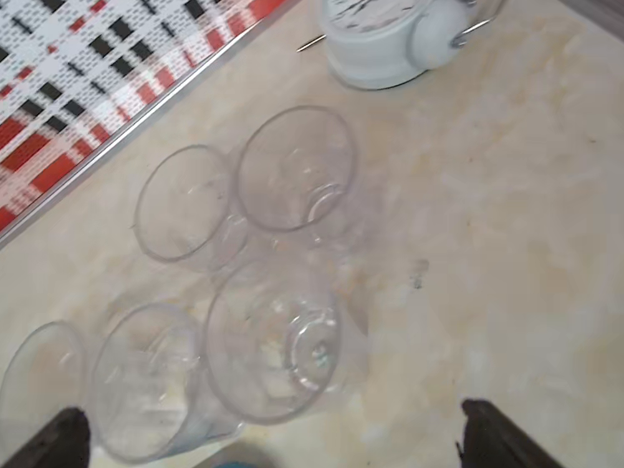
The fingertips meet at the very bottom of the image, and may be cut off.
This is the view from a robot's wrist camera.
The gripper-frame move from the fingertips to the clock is 9.3 cm to the right, 6.6 cm up and 29.2 cm forward.
